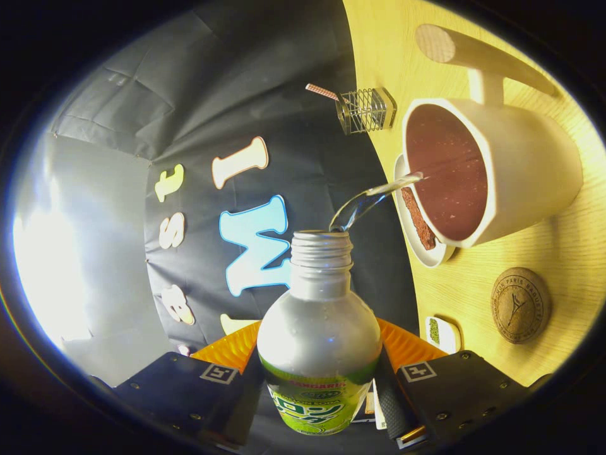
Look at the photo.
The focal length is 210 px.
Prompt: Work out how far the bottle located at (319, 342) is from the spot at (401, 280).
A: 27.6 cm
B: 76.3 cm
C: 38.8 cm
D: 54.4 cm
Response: D

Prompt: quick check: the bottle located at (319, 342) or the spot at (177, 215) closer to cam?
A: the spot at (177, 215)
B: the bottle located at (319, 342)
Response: B

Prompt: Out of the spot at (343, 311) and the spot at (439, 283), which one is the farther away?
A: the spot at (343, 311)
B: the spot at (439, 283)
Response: B

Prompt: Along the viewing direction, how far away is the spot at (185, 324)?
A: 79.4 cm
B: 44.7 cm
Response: A

